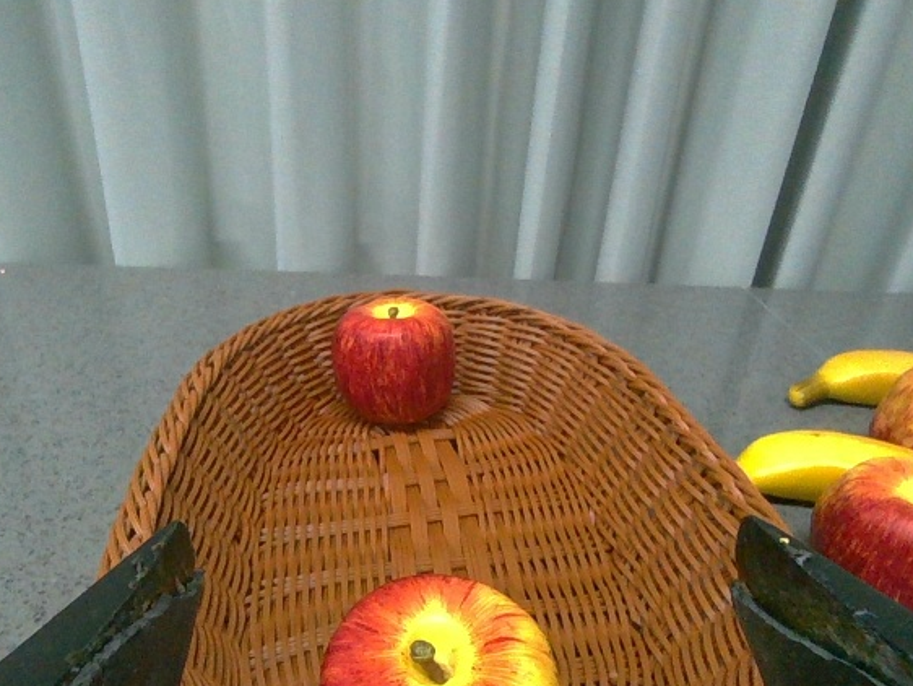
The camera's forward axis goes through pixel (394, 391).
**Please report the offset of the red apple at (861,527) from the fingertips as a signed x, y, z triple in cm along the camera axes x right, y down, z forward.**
[17.9, 3.3, 15.6]

